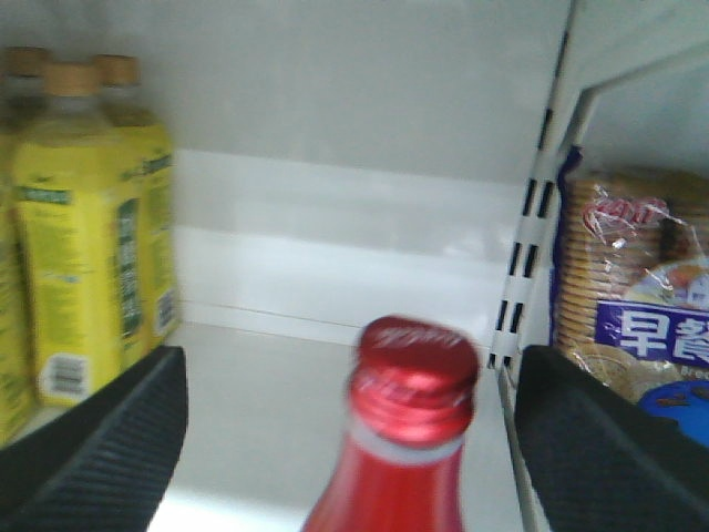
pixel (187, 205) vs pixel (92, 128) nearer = pixel (92, 128)
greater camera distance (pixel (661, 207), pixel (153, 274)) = pixel (153, 274)
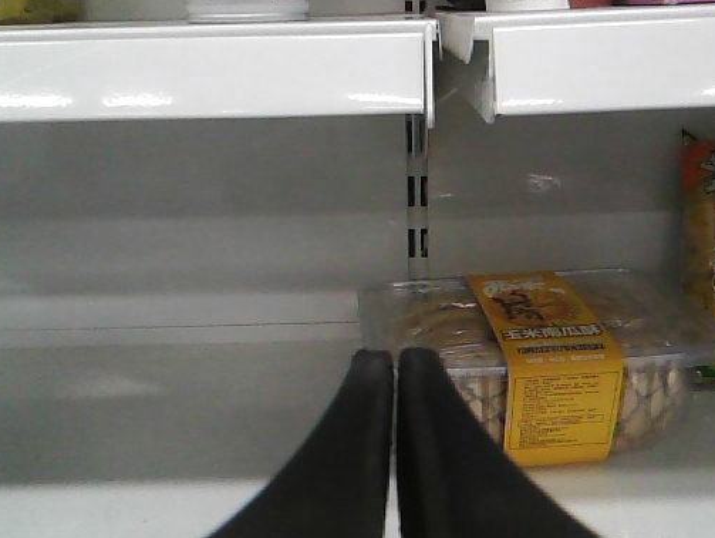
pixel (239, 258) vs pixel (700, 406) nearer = pixel (700, 406)
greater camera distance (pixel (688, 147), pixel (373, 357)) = pixel (688, 147)
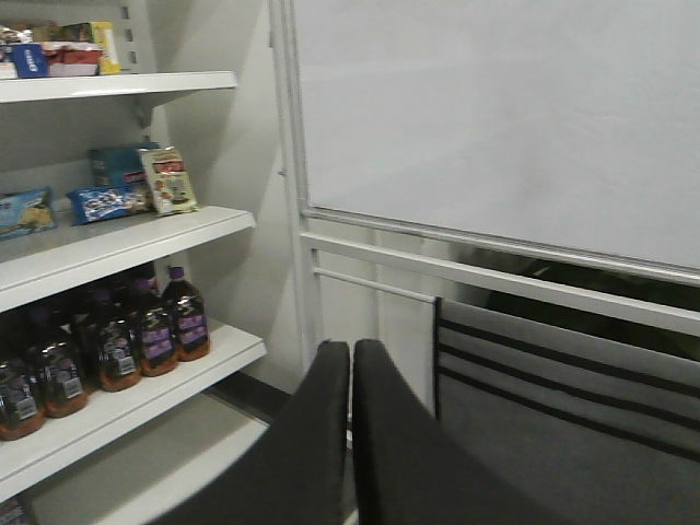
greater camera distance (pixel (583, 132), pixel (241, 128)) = pixel (241, 128)
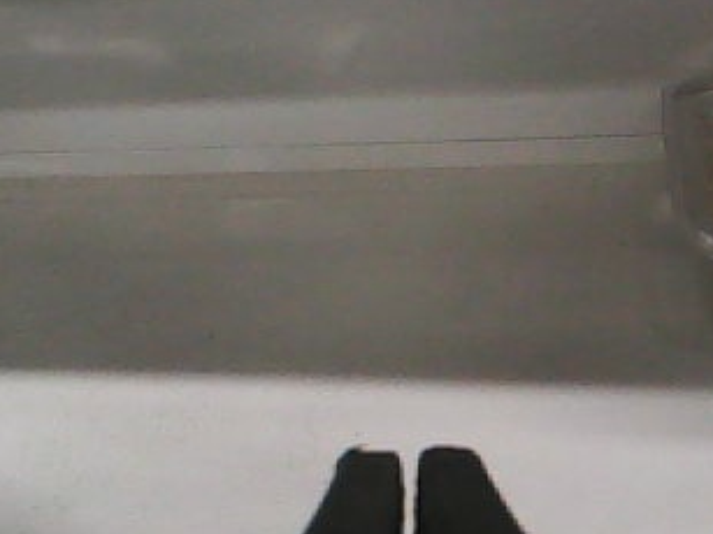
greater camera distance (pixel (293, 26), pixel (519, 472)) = pixel (293, 26)
